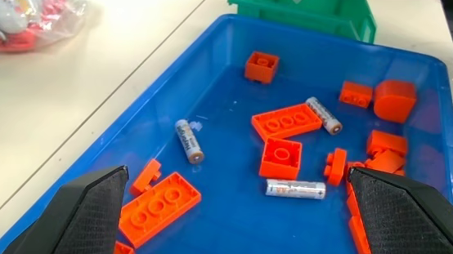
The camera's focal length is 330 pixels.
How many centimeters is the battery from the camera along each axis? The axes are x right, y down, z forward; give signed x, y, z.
11.6, -2.8, 30.2

